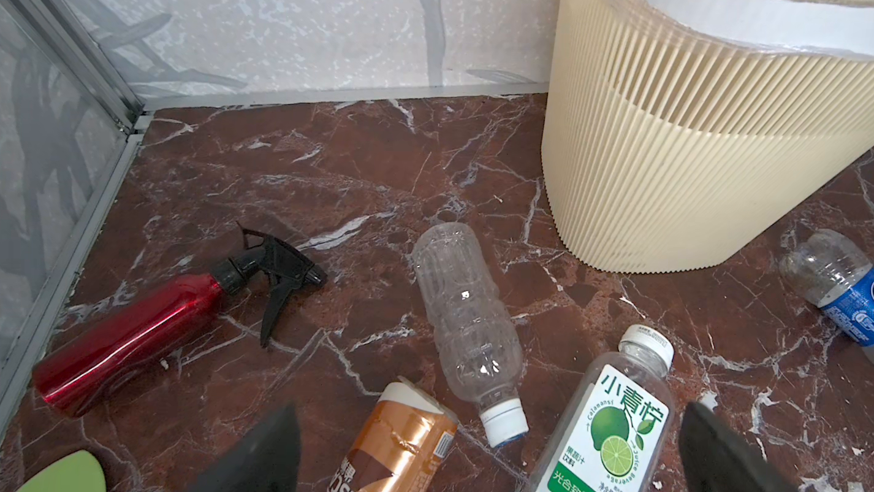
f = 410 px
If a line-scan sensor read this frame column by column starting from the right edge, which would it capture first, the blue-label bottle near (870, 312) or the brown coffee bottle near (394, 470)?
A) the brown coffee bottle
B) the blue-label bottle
B
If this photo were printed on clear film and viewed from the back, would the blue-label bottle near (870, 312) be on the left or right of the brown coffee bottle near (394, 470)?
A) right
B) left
B
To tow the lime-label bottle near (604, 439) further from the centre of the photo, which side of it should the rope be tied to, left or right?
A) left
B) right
B
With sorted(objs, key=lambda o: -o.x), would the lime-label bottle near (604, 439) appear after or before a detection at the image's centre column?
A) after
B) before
B
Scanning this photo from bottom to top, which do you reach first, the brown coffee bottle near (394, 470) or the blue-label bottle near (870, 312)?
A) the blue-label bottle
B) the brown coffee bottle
B
